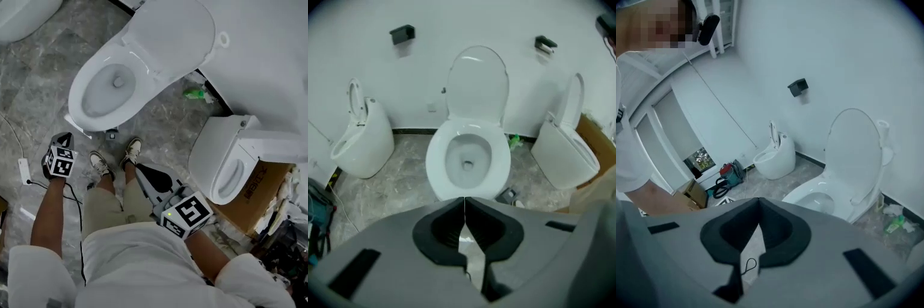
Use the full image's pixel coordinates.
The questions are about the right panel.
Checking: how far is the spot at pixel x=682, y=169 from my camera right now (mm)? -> 1501 mm.
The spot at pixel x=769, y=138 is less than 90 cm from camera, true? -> nope
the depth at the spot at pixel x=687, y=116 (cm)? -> Approximately 128 cm.
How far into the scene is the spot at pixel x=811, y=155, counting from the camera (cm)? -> About 134 cm.
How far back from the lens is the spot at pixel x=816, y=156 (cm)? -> It's 125 cm away.
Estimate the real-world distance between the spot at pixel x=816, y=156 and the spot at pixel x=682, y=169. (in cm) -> Close to 267 cm.
